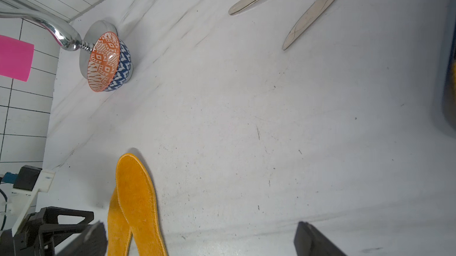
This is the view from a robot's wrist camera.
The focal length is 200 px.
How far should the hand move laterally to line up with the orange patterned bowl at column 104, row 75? Left: 22.4 cm.
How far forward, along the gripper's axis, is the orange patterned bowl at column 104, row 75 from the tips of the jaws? 38.2 cm.
